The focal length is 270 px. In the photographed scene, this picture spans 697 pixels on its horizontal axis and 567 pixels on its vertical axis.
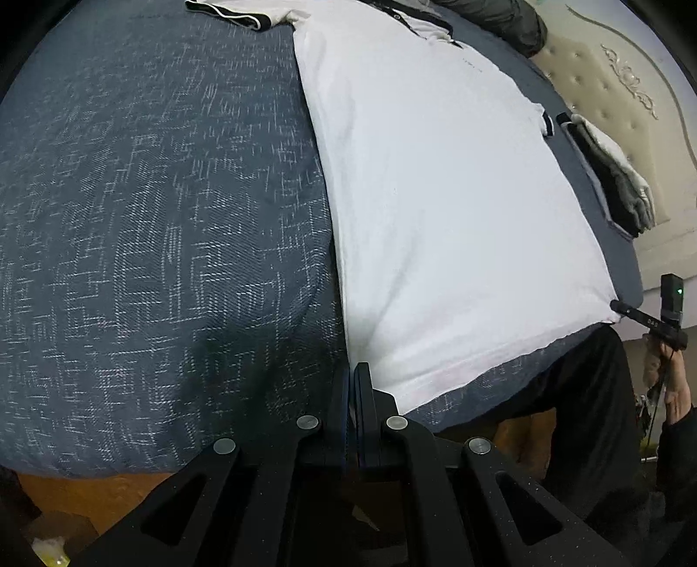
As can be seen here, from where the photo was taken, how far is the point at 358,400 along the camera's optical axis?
3.63 inches

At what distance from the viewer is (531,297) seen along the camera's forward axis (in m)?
0.199

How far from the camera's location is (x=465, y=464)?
5.9 cm

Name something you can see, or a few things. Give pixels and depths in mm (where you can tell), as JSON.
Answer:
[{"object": "white T-shirt", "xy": [435, 196], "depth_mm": 188}, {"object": "beige tufted headboard", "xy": [610, 78]}, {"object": "dark blue bedspread", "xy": [152, 217], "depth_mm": 116}]

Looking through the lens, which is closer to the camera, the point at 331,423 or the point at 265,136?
the point at 331,423

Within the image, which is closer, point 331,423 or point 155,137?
point 331,423

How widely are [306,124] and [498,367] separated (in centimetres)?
23.1

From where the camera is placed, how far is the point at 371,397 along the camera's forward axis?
0.091 meters

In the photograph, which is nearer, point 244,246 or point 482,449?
point 482,449

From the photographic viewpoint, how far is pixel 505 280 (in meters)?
0.191

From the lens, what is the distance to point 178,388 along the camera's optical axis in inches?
4.12

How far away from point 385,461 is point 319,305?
9.1 centimetres

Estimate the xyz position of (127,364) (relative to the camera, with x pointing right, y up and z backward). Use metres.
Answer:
(-0.108, -0.032, -0.096)

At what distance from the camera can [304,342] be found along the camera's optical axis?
13.5cm

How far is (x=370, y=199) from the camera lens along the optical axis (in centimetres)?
16.5

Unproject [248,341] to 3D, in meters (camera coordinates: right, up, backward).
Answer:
(-0.049, -0.021, -0.124)

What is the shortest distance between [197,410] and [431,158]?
0.791 ft

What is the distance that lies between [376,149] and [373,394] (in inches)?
6.69
